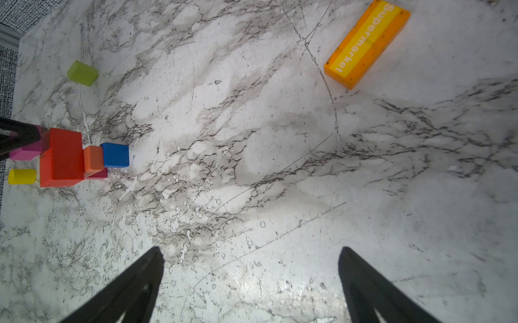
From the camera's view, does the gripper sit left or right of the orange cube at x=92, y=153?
right

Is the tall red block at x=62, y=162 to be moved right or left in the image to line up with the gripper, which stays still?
right

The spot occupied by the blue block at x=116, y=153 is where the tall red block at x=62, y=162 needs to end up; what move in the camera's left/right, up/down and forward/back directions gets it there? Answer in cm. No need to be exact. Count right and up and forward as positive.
(+3, +1, +4)

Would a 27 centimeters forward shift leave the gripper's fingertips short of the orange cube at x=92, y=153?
No.

